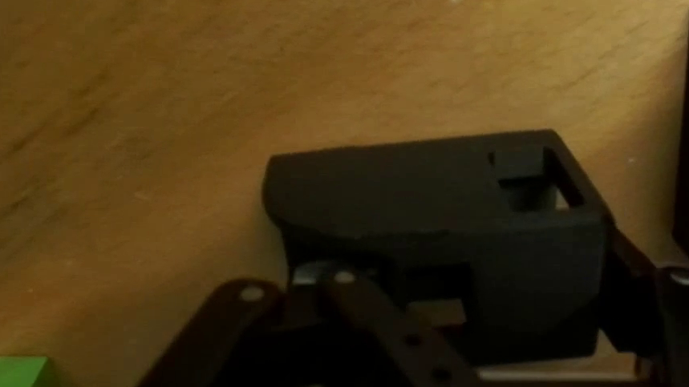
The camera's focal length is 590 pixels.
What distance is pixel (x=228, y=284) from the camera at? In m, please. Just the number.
0.121
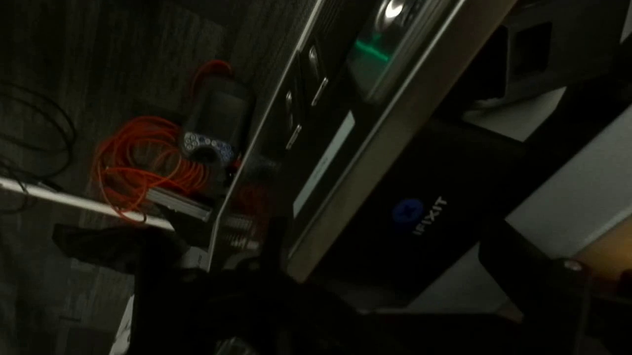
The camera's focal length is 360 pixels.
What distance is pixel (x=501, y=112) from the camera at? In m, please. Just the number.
0.201
